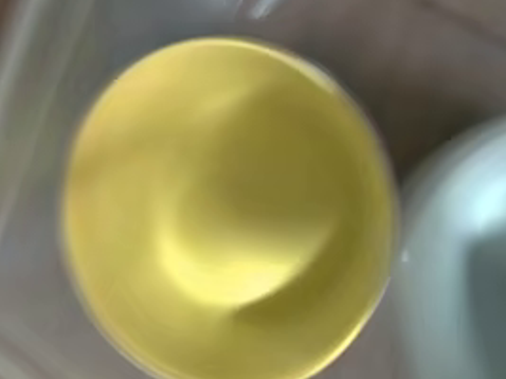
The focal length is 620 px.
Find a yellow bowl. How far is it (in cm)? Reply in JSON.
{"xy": [232, 201], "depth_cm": 26.0}
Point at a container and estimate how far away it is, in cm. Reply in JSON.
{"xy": [472, 19], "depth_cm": 22.4}
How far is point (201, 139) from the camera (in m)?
0.251
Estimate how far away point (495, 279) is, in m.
0.235
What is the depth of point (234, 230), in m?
0.261
